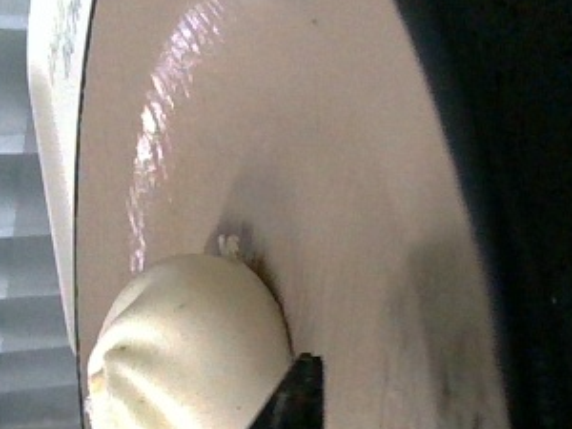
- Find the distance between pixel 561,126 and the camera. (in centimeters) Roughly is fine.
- Pixel 561,126 lies at roughly 12 cm from the camera.
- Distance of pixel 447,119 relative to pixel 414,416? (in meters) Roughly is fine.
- A straight line from pixel 414,416 to pixel 447,119 would be 0.07 m long.
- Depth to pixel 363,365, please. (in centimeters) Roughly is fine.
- Along the camera's viewing axis, pixel 363,365 is 14 cm out.
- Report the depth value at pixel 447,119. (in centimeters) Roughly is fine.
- Looking through the camera, pixel 447,119 is about 7 cm away.
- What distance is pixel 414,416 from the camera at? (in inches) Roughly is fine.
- From the viewpoint of this photo, pixel 414,416 is 5 in away.
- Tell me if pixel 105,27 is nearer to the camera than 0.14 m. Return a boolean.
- false
